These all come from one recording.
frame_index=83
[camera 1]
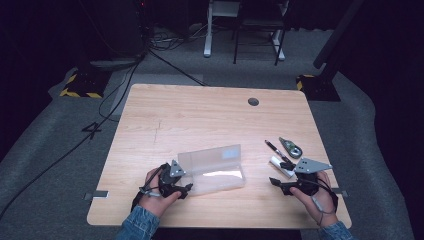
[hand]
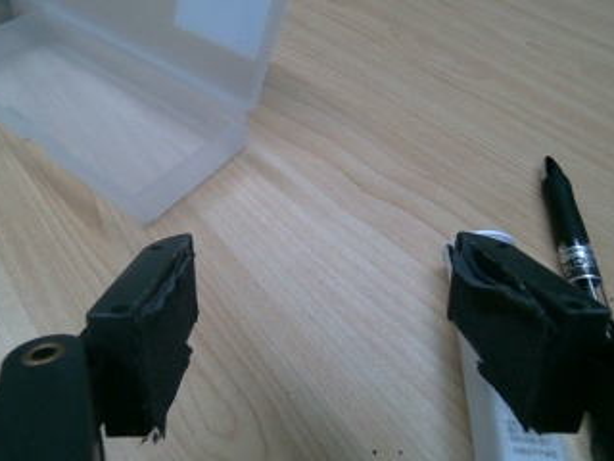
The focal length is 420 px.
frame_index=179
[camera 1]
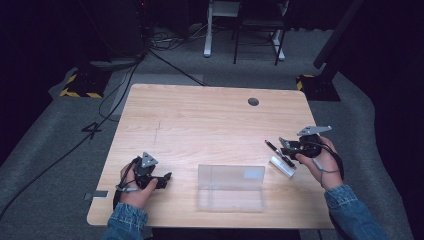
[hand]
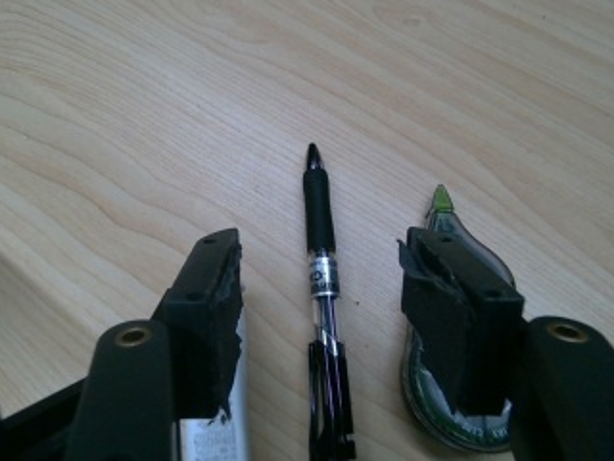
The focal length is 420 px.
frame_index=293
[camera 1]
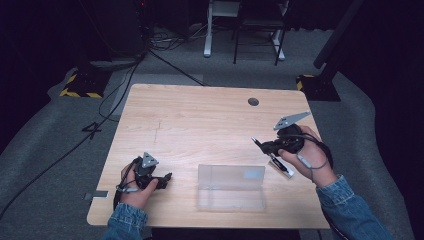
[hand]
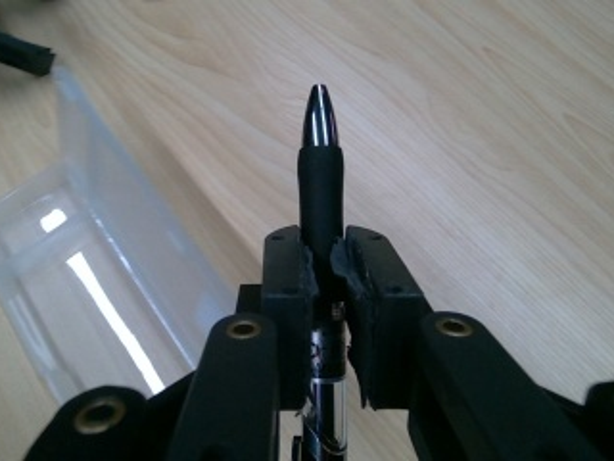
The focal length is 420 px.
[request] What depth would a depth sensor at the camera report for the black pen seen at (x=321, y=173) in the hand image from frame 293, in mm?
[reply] 92
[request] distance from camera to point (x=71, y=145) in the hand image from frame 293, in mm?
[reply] 290
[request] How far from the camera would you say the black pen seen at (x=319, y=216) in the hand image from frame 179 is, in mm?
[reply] 176
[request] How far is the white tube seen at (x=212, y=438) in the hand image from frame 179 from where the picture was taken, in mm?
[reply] 129
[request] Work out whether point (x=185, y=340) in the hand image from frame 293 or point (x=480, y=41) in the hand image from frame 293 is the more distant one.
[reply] point (x=480, y=41) in the hand image from frame 293
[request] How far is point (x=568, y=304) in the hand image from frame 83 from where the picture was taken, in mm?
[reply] 69
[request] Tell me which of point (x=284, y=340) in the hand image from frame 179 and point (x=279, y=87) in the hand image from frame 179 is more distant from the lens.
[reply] point (x=279, y=87) in the hand image from frame 179
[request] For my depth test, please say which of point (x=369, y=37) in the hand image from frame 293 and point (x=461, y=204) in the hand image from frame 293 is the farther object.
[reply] point (x=369, y=37) in the hand image from frame 293
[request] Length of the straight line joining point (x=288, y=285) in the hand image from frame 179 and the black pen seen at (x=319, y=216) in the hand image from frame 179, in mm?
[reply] 32
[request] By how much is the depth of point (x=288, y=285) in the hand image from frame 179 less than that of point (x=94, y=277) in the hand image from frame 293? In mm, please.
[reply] 83
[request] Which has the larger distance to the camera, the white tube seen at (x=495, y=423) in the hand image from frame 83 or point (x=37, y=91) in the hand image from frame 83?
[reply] point (x=37, y=91) in the hand image from frame 83
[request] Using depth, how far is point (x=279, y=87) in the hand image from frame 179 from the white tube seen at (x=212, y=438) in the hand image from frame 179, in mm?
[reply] 166
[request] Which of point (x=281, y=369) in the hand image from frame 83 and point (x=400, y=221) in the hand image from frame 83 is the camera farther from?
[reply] point (x=400, y=221) in the hand image from frame 83
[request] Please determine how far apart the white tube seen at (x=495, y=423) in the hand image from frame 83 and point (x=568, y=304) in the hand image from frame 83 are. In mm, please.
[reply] 70
